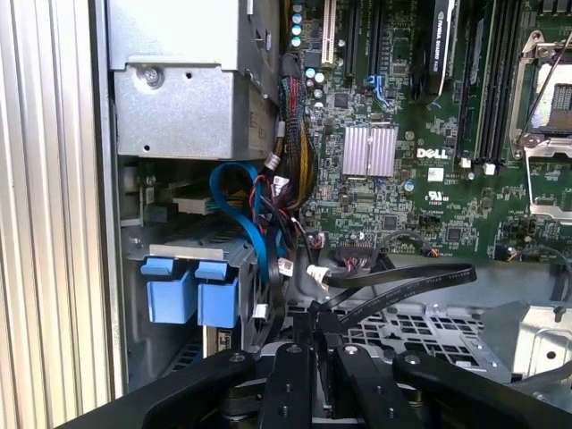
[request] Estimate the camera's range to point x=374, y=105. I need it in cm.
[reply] About 30.4 centimetres
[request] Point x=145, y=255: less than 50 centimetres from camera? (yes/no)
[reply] Yes
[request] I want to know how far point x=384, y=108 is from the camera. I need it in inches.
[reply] About 11.9 inches
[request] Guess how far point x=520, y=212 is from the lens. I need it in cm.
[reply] About 30.8 centimetres
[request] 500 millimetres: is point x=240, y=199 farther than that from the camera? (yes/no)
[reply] No
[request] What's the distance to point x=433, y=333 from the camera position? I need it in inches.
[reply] About 12.0 inches
